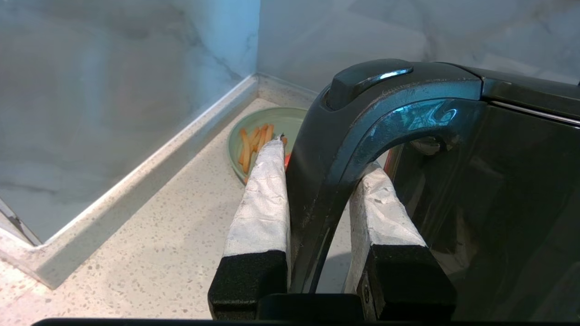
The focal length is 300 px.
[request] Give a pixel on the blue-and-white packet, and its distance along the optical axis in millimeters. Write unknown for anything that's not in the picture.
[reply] unknown
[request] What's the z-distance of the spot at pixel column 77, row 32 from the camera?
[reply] 232 millimetres
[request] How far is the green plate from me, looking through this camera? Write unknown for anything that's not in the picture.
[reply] 511 millimetres
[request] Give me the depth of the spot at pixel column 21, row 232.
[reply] 250 millimetres
